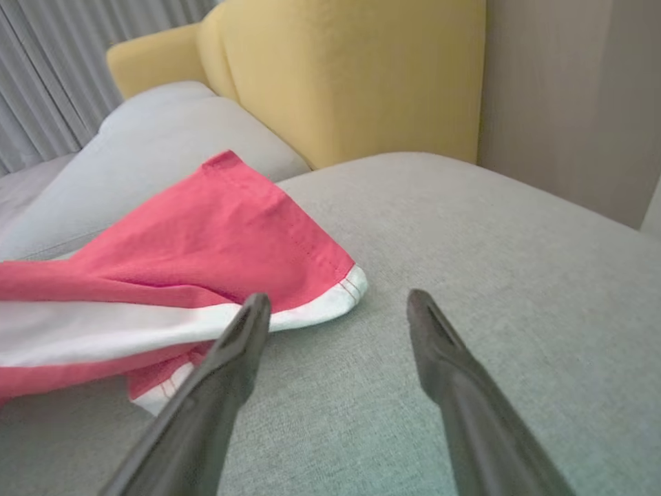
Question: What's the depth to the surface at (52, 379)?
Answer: 14.3 cm

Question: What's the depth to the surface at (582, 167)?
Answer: 53.0 cm

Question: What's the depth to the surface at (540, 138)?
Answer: 56.9 cm

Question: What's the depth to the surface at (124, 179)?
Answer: 61.3 cm

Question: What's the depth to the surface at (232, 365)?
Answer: 7.9 cm

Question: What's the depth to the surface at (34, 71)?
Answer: 277.1 cm

